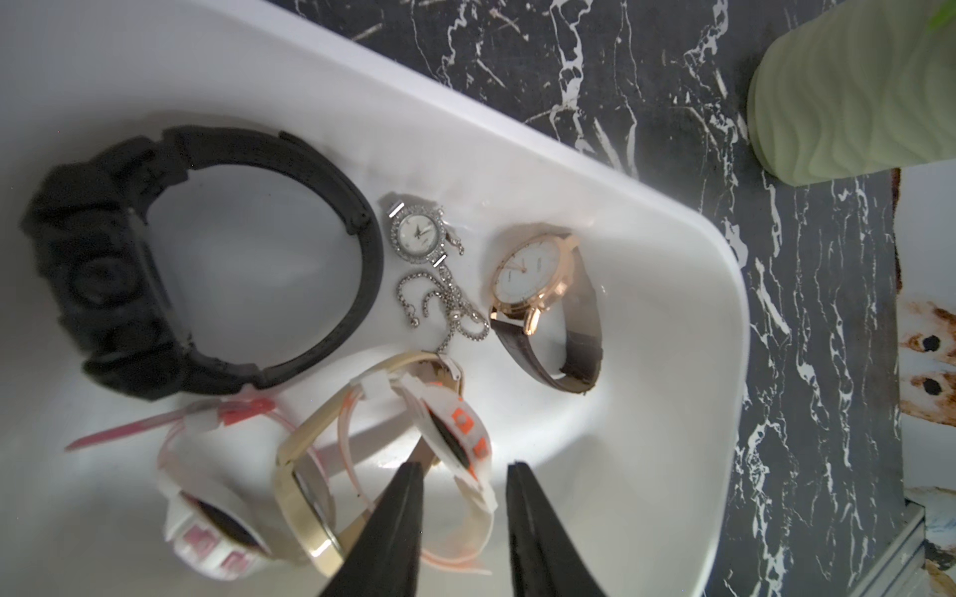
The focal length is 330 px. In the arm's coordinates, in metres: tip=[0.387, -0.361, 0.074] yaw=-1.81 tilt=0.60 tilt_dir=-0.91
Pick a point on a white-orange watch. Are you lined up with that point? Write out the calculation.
White-orange watch: at (454, 428)
Going straight down, the gripper lands at: (449, 454)
Gap right in the image ≈ 0.001 m
Gap up in the image ≈ 0.008 m
Image right, in the arm's axes = (cos(yaw), sin(yaw)) = (cos(-1.81), sin(-1.81)) = (-0.237, -0.972)
Image up, in the arm's axes = (-sin(yaw), cos(yaw)) = (0.972, -0.237)
Move = gap right * image right + gap up * image up = 0.001 * (-0.237, -0.972) + 0.008 * (0.972, -0.237) = (0.008, -0.003) m
New position = tip + move = (0.387, -0.361) + (0.008, -0.003) = (0.395, -0.364) m
Length of the move = sqrt(0.008^2 + (-0.003)^2) = 0.009 m
Lined up (within 0.02 m)? 0.009 < 0.02, so yes
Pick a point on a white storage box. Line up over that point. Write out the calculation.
White storage box: at (672, 216)
Going straight down, the gripper lands at: (449, 454)
Gap right in the image ≈ 0.076 m
Gap up in the image ≈ 0.074 m
Image right, in the arm's axes = (cos(yaw), sin(yaw)) = (cos(-1.81), sin(-1.81)) = (-0.237, -0.972)
Image up, in the arm's axes = (-sin(yaw), cos(yaw)) = (0.972, -0.237)
Move = gap right * image right + gap up * image up = 0.076 * (-0.237, -0.972) + 0.074 * (0.972, -0.237) = (0.054, -0.091) m
New position = tip + move = (0.387, -0.361) + (0.054, -0.091) = (0.441, -0.452) m
Length of the move = sqrt(0.054^2 + (-0.091)^2) = 0.106 m
Already lined up (within 0.02 m)? 0.106 >= 0.02, so no
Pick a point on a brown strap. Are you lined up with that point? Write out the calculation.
Brown strap: at (585, 352)
Going straight down, the gripper lands at: (449, 454)
Gap right in the image ≈ 0.083 m
Gap up in the image ≈ 0.020 m
Image right, in the arm's axes = (cos(yaw), sin(yaw)) = (cos(-1.81), sin(-1.81)) = (-0.237, -0.972)
Image up, in the arm's axes = (-sin(yaw), cos(yaw)) = (0.972, -0.237)
Move = gap right * image right + gap up * image up = 0.083 * (-0.237, -0.972) + 0.020 * (0.972, -0.237) = (0.000, -0.085) m
New position = tip + move = (0.387, -0.361) + (0.000, -0.085) = (0.387, -0.446) m
Length of the move = sqrt(0.000^2 + (-0.085)^2) = 0.085 m
Lined up (within 0.02 m)? 0.085 >= 0.02, so no
